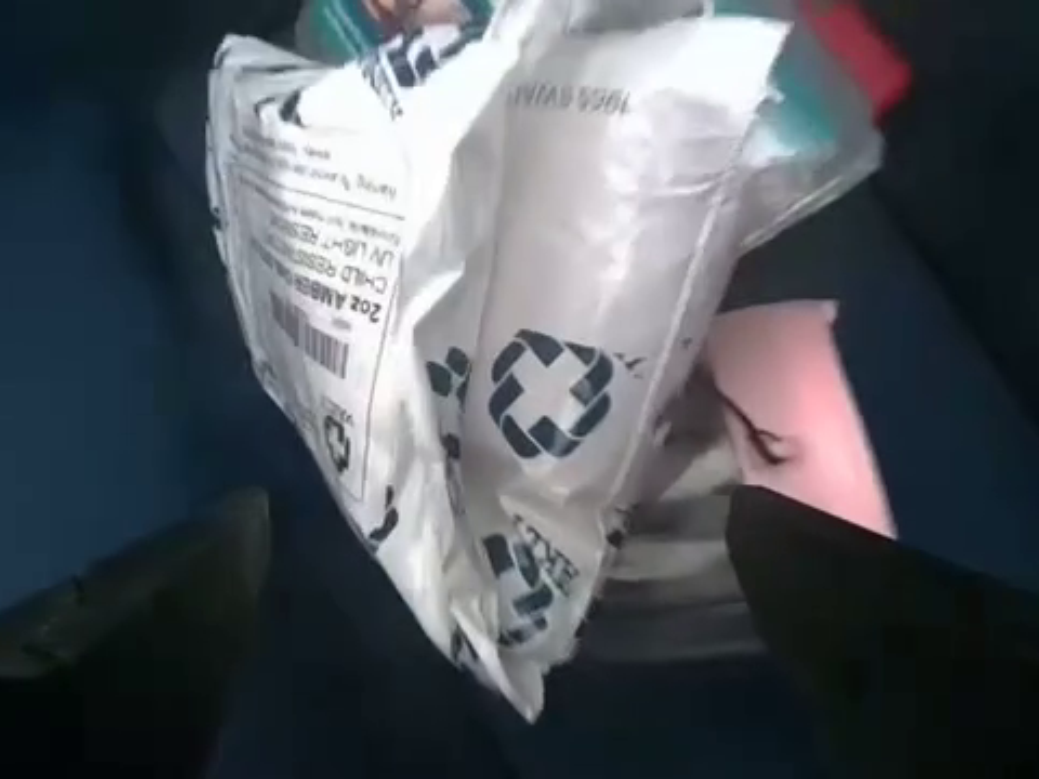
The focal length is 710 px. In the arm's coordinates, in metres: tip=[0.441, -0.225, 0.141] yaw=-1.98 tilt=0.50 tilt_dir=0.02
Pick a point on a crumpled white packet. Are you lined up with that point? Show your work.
Crumpled white packet: at (494, 325)
Where the gripper would land: (509, 509)
Offset right in the image ≈ -0.001 m
Offset up in the image ≈ 0.030 m
Image right, in the arm's axes = (cos(yaw), sin(yaw)) = (cos(-1.98), sin(-1.98)) = (-0.398, -0.917)
Image up, in the arm's axes = (-sin(yaw), cos(yaw)) = (0.917, -0.398)
Move = offset right · image right + offset up · image up = -0.001 · (-0.398, -0.917) + 0.030 · (0.917, -0.398) = (0.028, -0.011) m
New position = tip + move = (0.441, -0.225) + (0.028, -0.011) = (0.469, -0.236) m
Length of the move = √(0.028² + (-0.011)²) = 0.030 m
Lined up (within 0.02 m)? 0.030 ≥ 0.02, so no
